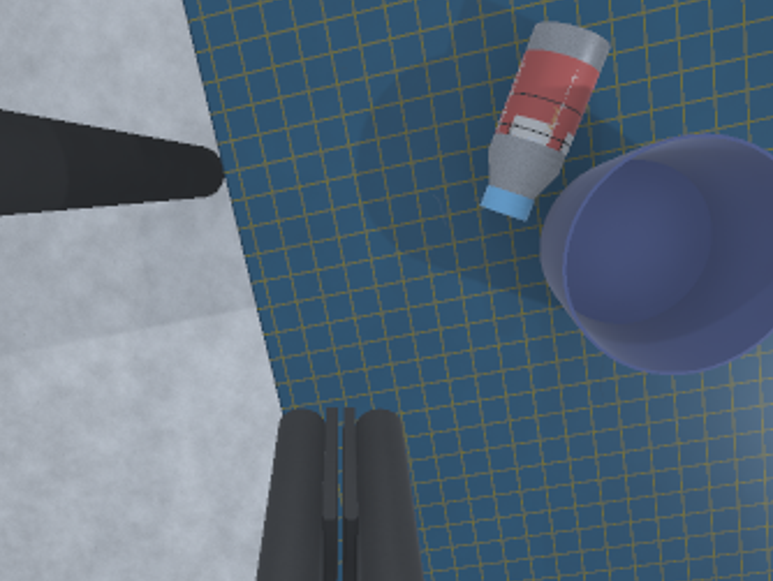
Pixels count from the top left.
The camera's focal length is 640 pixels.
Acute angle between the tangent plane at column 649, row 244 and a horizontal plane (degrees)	0
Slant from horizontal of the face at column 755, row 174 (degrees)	85
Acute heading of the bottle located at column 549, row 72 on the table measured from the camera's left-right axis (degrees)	71
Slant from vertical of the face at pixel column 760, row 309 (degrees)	5
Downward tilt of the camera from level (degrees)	81
